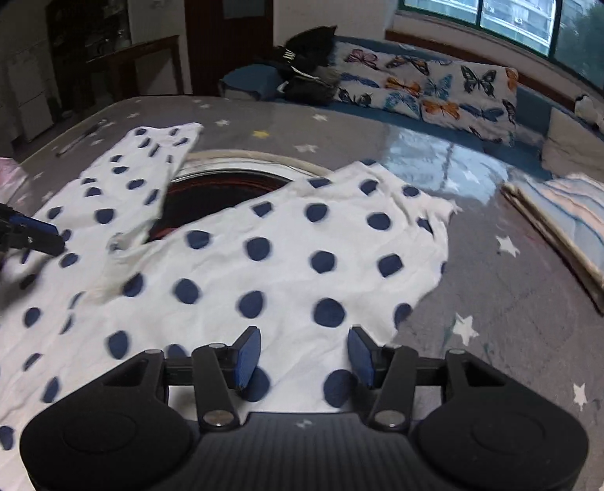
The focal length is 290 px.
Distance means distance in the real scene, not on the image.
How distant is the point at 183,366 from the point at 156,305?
0.109 m

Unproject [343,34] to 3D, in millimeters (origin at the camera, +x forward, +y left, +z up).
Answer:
(1626, -282, 1480)

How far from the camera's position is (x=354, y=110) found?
136.0 centimetres

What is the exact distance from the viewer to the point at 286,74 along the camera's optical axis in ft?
4.389

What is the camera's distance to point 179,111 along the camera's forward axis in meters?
0.460

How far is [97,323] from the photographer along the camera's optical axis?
15.8cm

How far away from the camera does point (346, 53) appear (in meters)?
1.496

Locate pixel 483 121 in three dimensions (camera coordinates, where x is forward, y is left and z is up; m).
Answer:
(1.305, -1.024, 0.719)

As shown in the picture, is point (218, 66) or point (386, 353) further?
point (218, 66)

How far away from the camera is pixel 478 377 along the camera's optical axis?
6.9cm

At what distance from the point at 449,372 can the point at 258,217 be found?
19.9 cm

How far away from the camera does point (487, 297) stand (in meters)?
0.189

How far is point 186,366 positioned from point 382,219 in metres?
0.200

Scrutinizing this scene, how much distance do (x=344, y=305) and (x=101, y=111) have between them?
0.744 m

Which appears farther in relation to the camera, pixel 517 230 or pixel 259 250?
pixel 517 230

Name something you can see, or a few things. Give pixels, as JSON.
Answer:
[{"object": "pink bag", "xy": [2, 175]}]

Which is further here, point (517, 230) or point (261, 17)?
point (261, 17)

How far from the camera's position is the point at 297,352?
0.515 ft
